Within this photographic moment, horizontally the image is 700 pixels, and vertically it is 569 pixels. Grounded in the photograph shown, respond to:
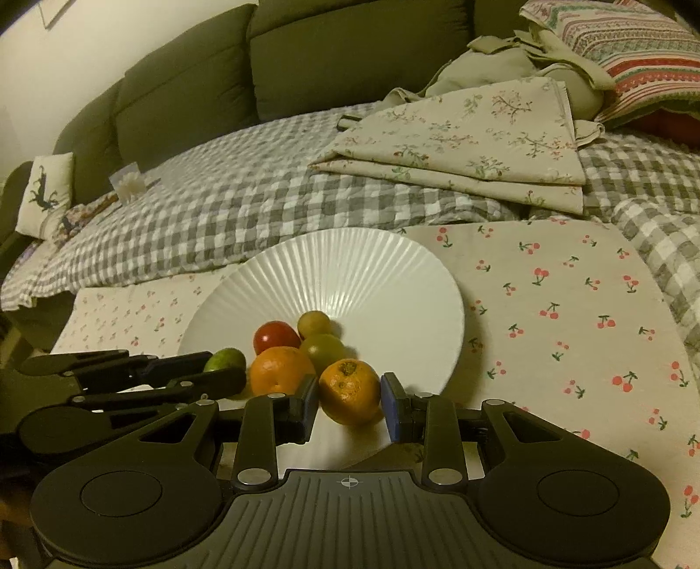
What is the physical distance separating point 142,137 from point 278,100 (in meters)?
0.52

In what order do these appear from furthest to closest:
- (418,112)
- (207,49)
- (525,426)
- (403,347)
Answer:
(207,49) > (418,112) > (403,347) > (525,426)

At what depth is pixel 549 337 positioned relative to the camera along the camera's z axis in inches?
7.59

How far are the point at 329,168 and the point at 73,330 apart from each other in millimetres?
491

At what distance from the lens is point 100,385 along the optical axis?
0.15 meters

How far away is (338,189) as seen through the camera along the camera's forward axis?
13.22 inches

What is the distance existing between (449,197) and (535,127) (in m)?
0.17

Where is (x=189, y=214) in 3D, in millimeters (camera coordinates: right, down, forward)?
(-216, -120, 390)

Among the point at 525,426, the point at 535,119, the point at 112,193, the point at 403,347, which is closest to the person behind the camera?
the point at 525,426

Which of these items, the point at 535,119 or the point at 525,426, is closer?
the point at 525,426

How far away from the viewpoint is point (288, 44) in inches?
24.58

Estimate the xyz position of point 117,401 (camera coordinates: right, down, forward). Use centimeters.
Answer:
(-11.3, 4.7, 12.4)

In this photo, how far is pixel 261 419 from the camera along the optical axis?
8.1cm

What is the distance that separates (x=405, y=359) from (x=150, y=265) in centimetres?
38.5

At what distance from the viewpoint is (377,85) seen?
24.28 inches

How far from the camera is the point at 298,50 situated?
623 millimetres

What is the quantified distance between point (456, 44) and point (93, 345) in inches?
34.46

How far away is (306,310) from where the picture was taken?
0.896 ft

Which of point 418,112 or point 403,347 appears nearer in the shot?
point 403,347

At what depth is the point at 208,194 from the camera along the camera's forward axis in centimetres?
40.1

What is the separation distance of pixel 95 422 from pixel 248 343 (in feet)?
0.52

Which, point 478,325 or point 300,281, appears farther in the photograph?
point 300,281

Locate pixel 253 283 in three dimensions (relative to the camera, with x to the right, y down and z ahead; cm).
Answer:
(-8.7, -1.8, 28.4)
